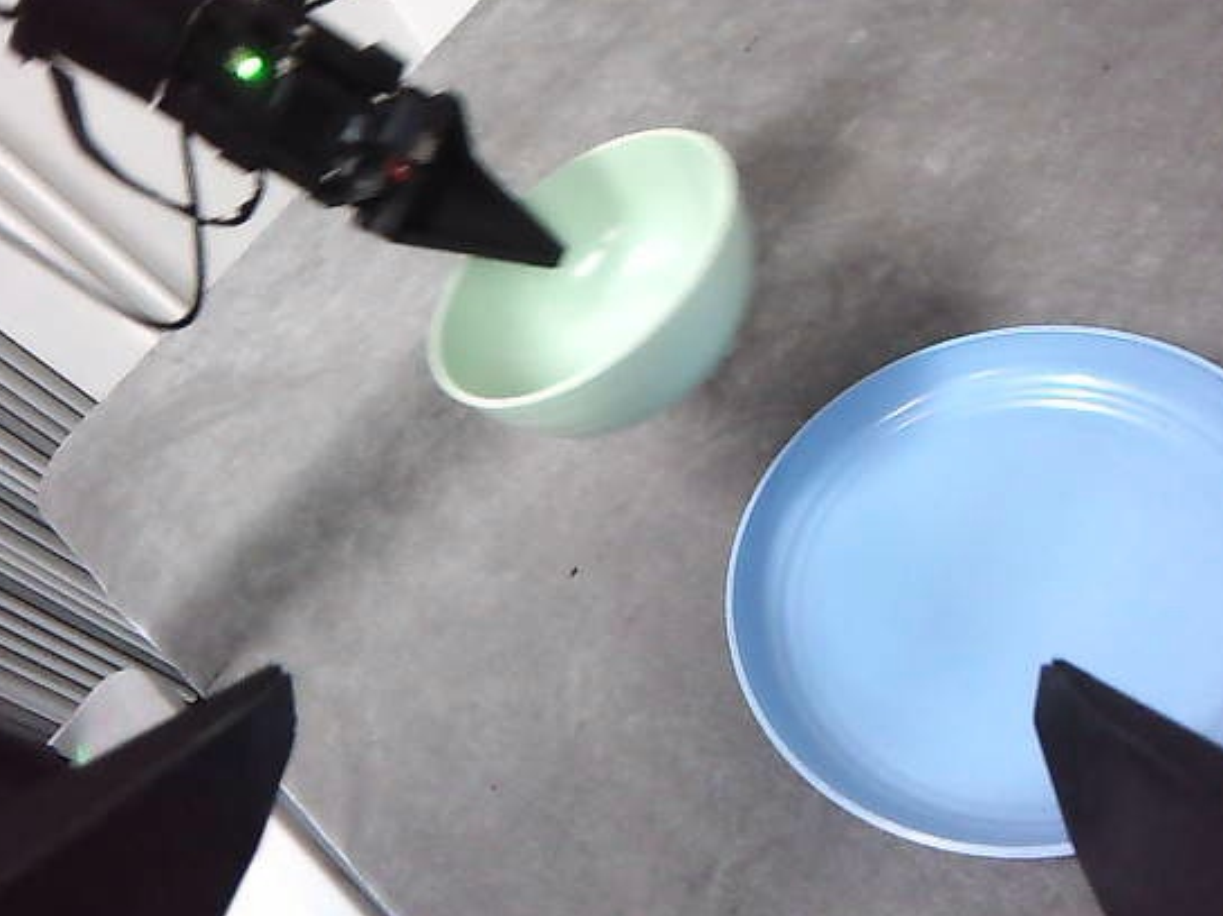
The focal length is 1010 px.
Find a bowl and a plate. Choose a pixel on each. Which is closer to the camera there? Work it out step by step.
Bowl: at (591, 288), depth: about 44.8 cm
Plate: at (1042, 578), depth: about 35.5 cm
Depths: 35.5 < 44.8
Closer: plate
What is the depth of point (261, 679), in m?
0.117
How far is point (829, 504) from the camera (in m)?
0.404
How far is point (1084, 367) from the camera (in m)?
0.381
